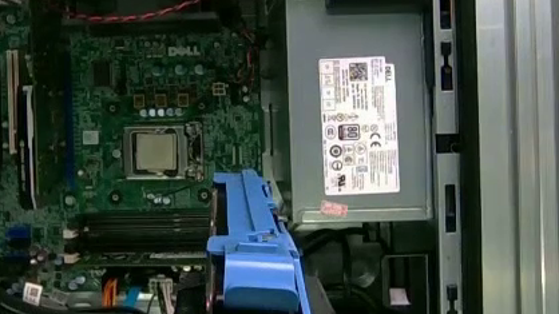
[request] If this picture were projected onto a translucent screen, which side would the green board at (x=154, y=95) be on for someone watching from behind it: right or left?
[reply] right
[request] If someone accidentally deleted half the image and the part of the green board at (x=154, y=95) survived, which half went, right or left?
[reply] right
